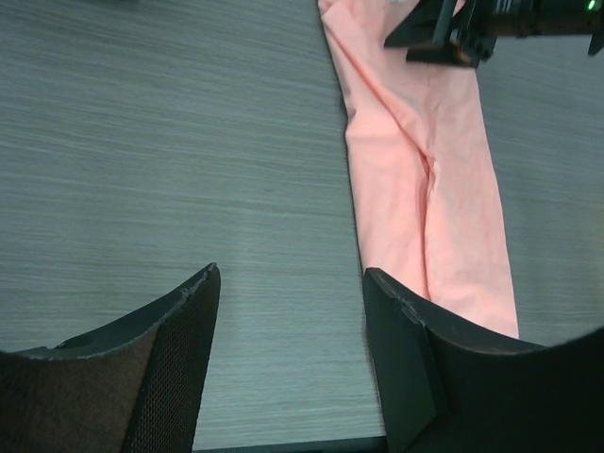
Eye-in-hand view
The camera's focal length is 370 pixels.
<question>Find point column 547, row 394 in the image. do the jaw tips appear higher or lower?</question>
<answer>Higher.</answer>
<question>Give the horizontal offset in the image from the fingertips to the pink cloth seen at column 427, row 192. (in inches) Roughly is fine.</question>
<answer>6 in to the right.</answer>
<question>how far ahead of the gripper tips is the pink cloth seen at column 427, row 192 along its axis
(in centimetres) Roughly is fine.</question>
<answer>23 cm.</answer>
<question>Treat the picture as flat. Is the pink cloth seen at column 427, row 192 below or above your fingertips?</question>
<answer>Above.</answer>
